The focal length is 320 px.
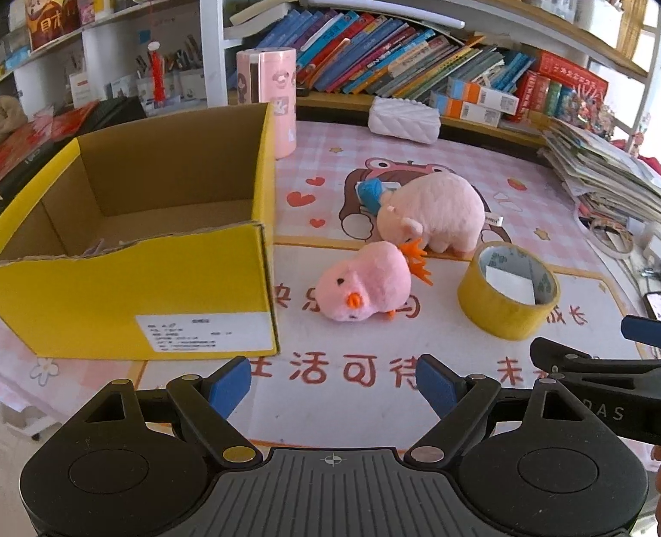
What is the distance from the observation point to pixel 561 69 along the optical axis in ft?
1.58

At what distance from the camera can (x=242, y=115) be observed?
0.951 ft

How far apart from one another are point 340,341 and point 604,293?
1.106 ft

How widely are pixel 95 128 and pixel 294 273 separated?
23.29 inches

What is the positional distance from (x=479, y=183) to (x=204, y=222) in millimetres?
388

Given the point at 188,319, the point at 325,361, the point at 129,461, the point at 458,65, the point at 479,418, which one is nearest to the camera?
the point at 129,461

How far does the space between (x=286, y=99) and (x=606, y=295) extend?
0.49 metres

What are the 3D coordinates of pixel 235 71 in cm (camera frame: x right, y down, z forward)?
(-20.0, -41.7, 56.5)

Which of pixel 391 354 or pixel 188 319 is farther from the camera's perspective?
pixel 391 354

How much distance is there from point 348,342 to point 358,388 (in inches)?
1.50

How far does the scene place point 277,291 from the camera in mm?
269

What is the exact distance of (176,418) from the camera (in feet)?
0.27

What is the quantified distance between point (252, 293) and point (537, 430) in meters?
0.15

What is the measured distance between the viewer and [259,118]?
0.967 feet

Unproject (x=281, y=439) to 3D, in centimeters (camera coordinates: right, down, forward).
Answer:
(-3.1, 10.7, 18.1)

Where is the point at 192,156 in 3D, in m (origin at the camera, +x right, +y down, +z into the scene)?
(-0.150, -0.123, 0.312)

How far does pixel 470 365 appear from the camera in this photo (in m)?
0.22

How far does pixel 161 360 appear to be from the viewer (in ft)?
0.69

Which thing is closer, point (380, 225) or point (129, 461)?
point (129, 461)

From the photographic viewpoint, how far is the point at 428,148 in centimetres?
51.6

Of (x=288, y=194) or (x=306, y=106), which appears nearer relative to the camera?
(x=288, y=194)

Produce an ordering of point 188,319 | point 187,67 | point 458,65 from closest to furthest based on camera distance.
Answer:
point 188,319, point 458,65, point 187,67

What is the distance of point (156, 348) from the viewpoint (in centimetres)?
19.9
